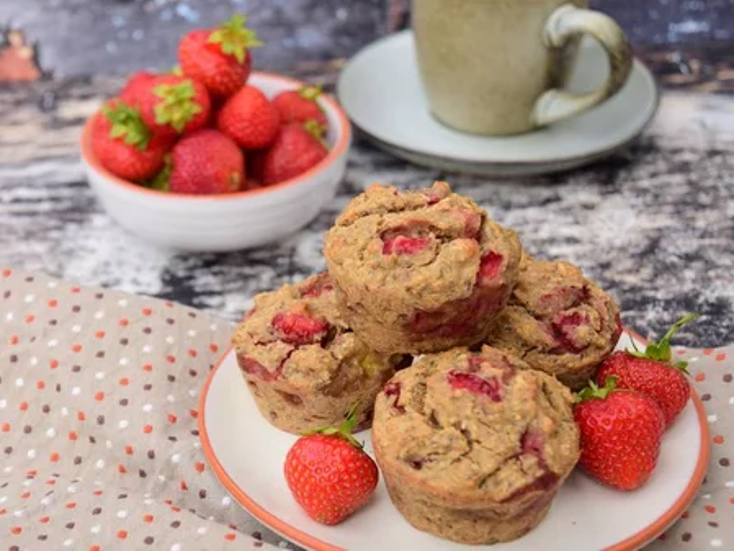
the white plate located at [448, 149]–the bowl of strawberry located at [214, 149] distance (m): 0.127
Distance (the strawberry muffin located at [474, 443], the white ceramic bowl located at [224, 210]) (m): 0.209
camera range to the white plate located at [448, 149] (m): 0.839
deeper of the strawberry muffin located at [474, 443] and the surface at [226, 151]: surface at [226, 151]
